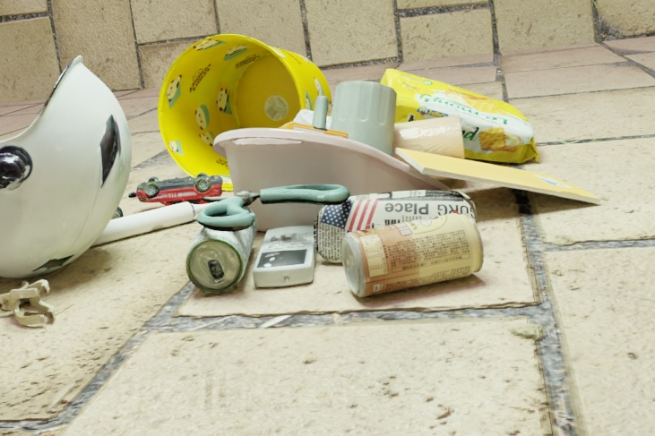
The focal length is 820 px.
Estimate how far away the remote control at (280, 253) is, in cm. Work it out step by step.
Edge pixels: (252, 269), (314, 268)
Physical size parallel to the image plane: about 6.4 cm
Apparent size = sqrt((314 - 252)^2 + (269 - 268)^2) = 62 px
Depth = focal length * physical size / apparent size = 820 * 6.4 / 62 = 84.6 cm
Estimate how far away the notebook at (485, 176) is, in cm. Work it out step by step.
Edge pixels: (406, 162), (596, 196)
Physical size parallel to the image plane: about 22.7 cm
Apparent size = sqrt((596 - 406)^2 + (196 - 162)^2) = 193 px
Depth = focal length * physical size / apparent size = 820 * 22.7 / 193 = 96.4 cm
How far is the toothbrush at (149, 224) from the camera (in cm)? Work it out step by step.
Edge pixels: (102, 232), (207, 206)
Physical size parallel to the image plane: about 13.8 cm
Apparent size = sqrt((207 - 102)^2 + (232 - 206)^2) = 108 px
Depth = focal length * physical size / apparent size = 820 * 13.8 / 108 = 104.8 cm
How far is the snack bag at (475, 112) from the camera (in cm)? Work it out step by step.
Edge pixels: (381, 83), (534, 131)
Physical size parallel to the image plane: about 23.6 cm
Apparent size = sqrt((534 - 381)^2 + (131 - 83)^2) = 160 px
Depth = focal length * physical size / apparent size = 820 * 23.6 / 160 = 121.0 cm
